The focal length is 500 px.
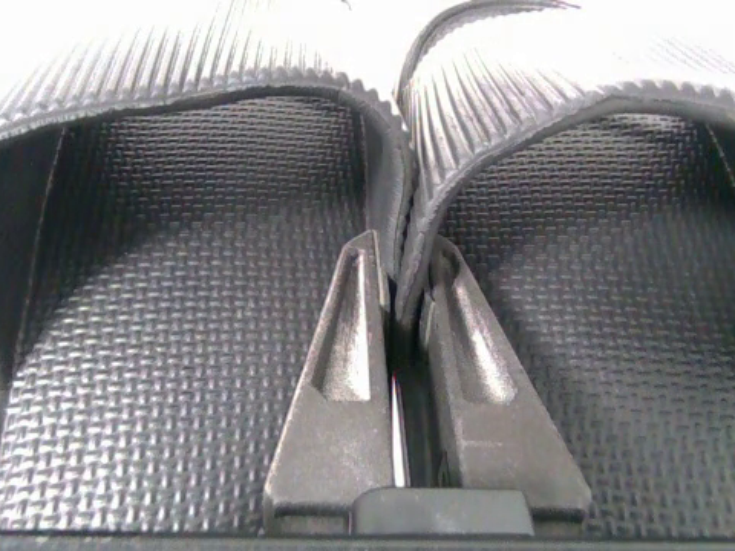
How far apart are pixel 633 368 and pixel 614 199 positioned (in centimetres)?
6.8

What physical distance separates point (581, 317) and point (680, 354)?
0.035 meters

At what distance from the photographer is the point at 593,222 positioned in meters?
0.194

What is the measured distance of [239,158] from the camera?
20.1cm

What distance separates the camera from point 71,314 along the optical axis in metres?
0.172

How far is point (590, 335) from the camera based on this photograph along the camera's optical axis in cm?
17.8

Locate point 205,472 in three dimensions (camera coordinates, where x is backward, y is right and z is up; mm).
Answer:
(-146, -47, -57)

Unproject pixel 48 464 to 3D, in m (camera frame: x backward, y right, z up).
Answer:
(-0.147, -0.095, -0.056)

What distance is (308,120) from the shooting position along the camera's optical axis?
0.684 ft

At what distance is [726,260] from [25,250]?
0.259m

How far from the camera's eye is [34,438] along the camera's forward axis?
0.496 feet

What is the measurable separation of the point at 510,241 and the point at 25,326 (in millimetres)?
174

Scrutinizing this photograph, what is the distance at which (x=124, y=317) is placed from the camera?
173 millimetres

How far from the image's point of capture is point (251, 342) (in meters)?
0.171
